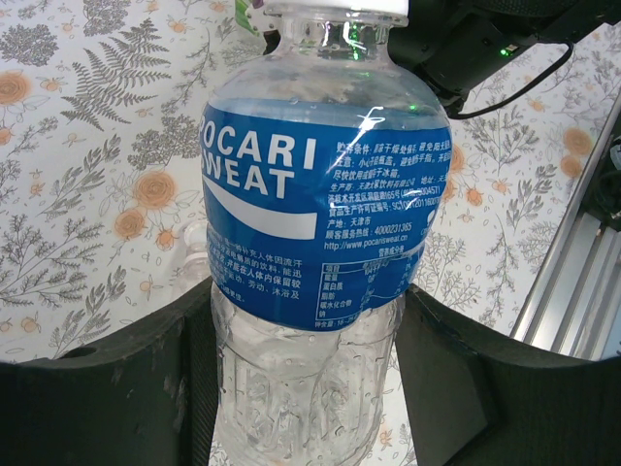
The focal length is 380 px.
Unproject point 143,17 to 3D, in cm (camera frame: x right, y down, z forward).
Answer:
(-19.5, -25.7, 44.8)

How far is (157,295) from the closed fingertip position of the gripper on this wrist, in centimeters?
24.9

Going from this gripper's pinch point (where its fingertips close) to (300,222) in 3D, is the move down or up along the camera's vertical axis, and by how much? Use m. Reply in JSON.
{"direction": "up", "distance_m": 0.021}

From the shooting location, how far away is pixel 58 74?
0.410 m

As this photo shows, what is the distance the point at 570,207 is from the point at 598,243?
0.050 m

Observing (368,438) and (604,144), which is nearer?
(368,438)

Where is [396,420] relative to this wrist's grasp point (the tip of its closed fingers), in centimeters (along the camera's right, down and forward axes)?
(8.0, 15.2, 19.5)

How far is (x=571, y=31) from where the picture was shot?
18.8 cm

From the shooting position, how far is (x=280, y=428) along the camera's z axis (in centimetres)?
11.5

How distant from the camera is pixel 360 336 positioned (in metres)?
0.103

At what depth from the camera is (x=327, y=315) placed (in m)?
0.087

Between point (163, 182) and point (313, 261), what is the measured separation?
34.5cm

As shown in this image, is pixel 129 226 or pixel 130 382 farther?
pixel 129 226

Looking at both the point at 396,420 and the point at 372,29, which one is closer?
the point at 372,29

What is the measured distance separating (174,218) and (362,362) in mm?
310

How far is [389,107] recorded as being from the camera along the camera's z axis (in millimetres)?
77

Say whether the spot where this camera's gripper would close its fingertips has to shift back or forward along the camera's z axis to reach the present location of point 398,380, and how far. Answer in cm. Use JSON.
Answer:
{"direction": "forward", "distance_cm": 20.6}

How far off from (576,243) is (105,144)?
52.8cm

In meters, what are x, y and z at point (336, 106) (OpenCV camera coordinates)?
(0.006, -0.025, 0.074)

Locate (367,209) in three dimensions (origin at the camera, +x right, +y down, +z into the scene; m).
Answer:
(0.012, -0.005, 0.078)

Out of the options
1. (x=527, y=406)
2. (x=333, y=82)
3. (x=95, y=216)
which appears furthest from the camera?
(x=95, y=216)

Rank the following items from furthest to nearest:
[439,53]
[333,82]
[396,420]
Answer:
[396,420] → [439,53] → [333,82]

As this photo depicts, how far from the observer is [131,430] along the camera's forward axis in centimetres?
7.0

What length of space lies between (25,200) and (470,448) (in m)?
0.426

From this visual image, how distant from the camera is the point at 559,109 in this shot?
1.598ft

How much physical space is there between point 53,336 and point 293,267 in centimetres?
34.1

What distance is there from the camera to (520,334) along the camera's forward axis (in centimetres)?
38.5
